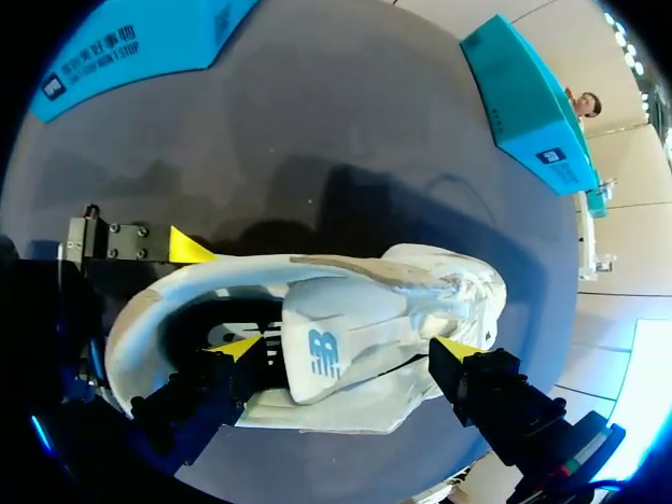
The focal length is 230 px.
Question: What is the depth value of the point at (x=449, y=192), in inches? Number only.
Answer: 8.9

Question: What's the 3D distance the point at (x=449, y=192) to the point at (x=262, y=238), in inches? Number only.
Answer: 7.9

Question: Say how much deeper the point at (x=251, y=127) sits than the point at (x=215, y=277). In inches, please. Number only.
Answer: 3.2

Question: How far away does the point at (x=273, y=182) sit from the point where this was shot, in inches? Number only.
Answer: 6.7

